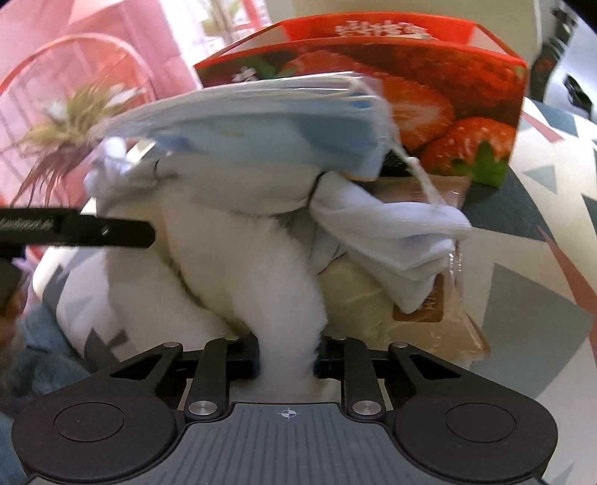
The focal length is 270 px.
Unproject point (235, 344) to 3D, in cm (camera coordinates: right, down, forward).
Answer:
(-1.7, 2.9, 9.3)

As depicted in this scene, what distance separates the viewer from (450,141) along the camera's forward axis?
0.612ft

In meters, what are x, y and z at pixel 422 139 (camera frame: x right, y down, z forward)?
(0.116, -0.103, 0.199)

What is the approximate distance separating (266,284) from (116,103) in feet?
1.791

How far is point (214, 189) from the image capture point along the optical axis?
0.485 feet

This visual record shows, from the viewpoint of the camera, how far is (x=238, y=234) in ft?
0.461

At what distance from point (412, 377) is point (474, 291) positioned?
134 mm

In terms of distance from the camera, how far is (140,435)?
0.043 metres

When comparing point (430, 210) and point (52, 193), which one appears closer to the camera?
point (430, 210)

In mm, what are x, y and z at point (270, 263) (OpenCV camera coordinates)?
(-6, 1, 119)

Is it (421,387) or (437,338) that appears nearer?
(421,387)

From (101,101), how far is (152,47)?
171mm

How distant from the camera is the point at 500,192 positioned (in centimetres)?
19.4

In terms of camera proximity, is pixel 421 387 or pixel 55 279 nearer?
pixel 421 387

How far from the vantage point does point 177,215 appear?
156 mm

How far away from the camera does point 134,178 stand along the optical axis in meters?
0.181

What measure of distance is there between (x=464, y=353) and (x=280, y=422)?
0.423 ft

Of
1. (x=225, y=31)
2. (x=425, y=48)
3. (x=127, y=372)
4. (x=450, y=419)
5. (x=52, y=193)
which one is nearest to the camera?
(x=450, y=419)

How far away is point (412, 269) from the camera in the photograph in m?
0.107

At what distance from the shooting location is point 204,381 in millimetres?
67

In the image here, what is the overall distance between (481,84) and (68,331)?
0.452 m

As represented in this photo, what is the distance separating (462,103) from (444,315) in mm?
157

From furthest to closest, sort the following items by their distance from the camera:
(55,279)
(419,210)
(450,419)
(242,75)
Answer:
(55,279), (242,75), (419,210), (450,419)
